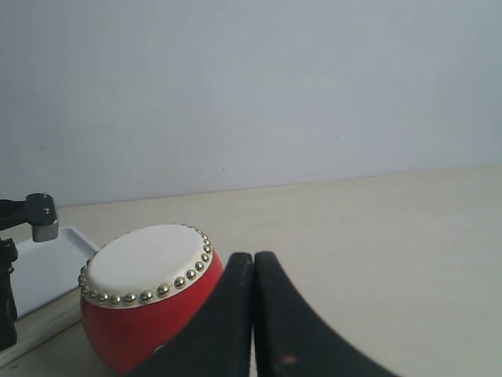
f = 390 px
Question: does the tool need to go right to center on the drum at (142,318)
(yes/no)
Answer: No.

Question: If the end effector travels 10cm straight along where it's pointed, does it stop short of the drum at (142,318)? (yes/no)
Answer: Yes.

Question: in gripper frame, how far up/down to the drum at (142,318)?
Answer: 14.4cm down.

